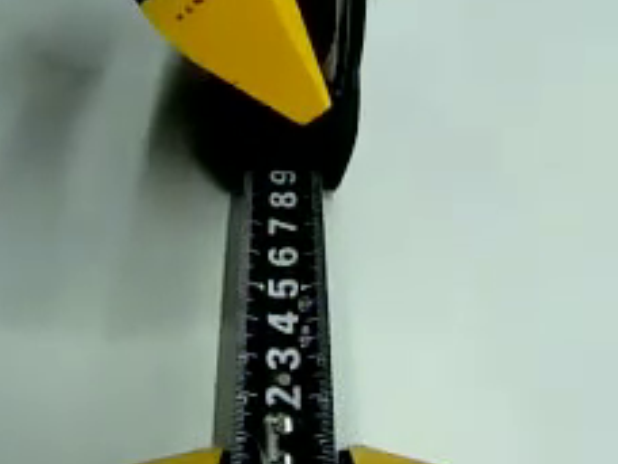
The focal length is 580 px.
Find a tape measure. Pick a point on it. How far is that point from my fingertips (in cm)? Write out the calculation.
Where the fingertips would meet: pixel (301, 429), depth ≈ 12.5 cm
Tape measure: pixel (283, 383), depth ≈ 12.2 cm
Forward = object depth − fingertip depth = 12.2 − 12.5 = -0.3 cm
Right of the fingertips ≈ -0.4 cm
Down from the fingertips ≈ -1.4 cm
Total distance = √(forward² + right² + down²) = √((-0.3)² + (-0.4)² + (-1.4)²) = 1.5 cm
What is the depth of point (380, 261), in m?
0.166
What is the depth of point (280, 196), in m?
0.161
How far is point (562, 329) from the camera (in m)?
0.151
